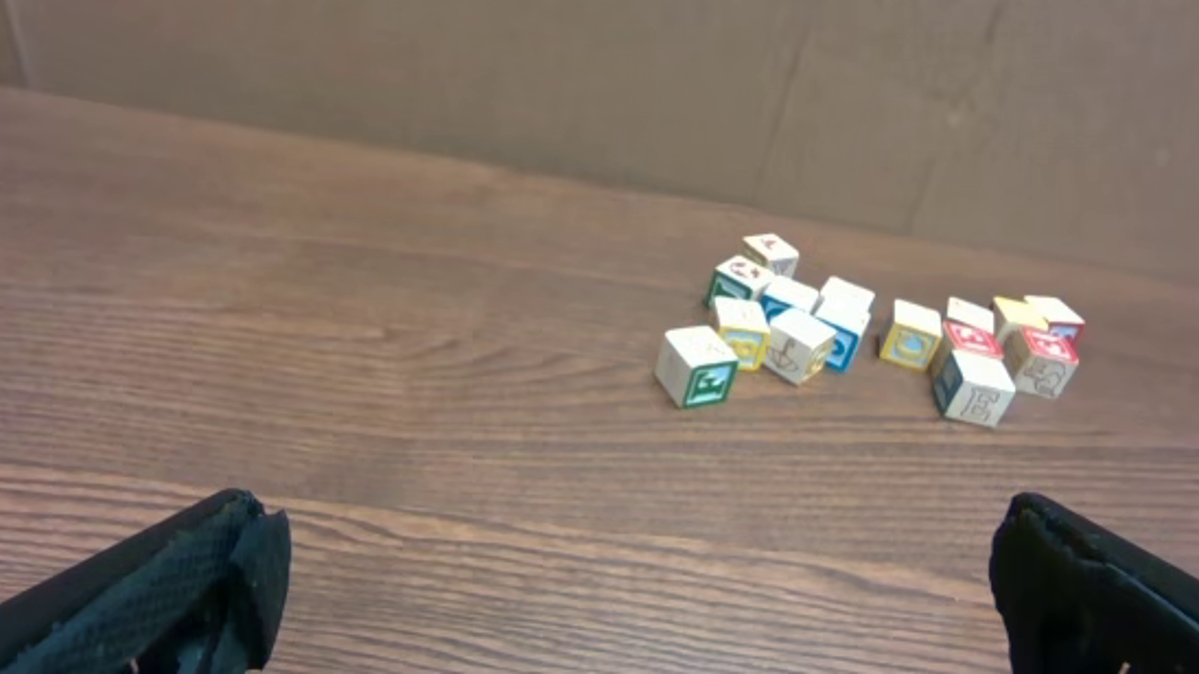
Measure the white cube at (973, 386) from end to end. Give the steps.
Real size: about 3.8 cm
Edge pixels: (965, 422), (981, 358)
Size in pixels = sqrt((981 - 965)^2 + (422 - 358)^2) = 66 px
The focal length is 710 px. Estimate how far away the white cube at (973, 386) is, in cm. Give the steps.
Distance = focal length * real size / size in pixels = 710 * 3.8 / 66 = 40.9 cm
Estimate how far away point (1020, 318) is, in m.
0.473
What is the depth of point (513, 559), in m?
0.281
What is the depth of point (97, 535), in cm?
25.6
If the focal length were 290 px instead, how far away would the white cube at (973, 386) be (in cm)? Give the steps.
Distance = focal length * real size / size in pixels = 290 * 3.8 / 66 = 16.7 cm
